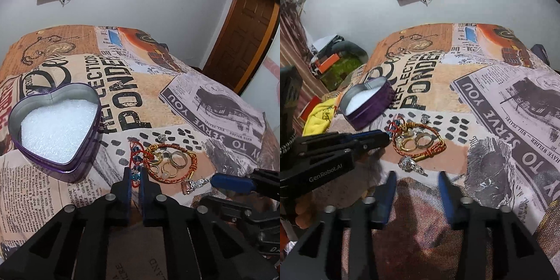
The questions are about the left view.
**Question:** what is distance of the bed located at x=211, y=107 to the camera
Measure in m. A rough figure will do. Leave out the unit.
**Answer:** 0.24

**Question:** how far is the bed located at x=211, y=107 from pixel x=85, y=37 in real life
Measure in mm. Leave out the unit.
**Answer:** 557

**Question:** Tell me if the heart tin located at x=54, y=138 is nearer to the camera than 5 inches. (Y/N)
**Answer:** Y

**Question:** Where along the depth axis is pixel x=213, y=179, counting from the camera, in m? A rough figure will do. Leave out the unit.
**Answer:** 0.14

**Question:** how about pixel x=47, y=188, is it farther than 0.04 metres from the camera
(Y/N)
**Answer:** Y

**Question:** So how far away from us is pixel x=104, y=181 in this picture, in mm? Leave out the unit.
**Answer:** 110

